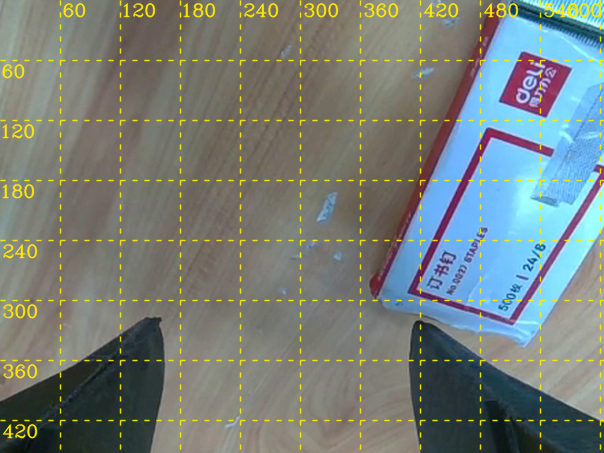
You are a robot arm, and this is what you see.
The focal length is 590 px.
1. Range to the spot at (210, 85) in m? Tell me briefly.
Depth: 0.134 metres.
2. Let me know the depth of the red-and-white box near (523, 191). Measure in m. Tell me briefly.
Around 0.125 metres.
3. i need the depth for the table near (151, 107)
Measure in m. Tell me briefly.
0.137 metres or so.
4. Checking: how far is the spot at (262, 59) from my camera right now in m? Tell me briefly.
It's about 0.130 metres away.
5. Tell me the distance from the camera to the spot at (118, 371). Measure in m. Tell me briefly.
Around 0.106 metres.
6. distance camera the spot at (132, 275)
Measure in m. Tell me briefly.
Estimated at 0.159 metres.
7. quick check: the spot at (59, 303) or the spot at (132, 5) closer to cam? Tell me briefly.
The spot at (132, 5) is nearer the lens.
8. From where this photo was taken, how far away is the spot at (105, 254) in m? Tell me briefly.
The camera is 0.157 metres from the spot at (105, 254).
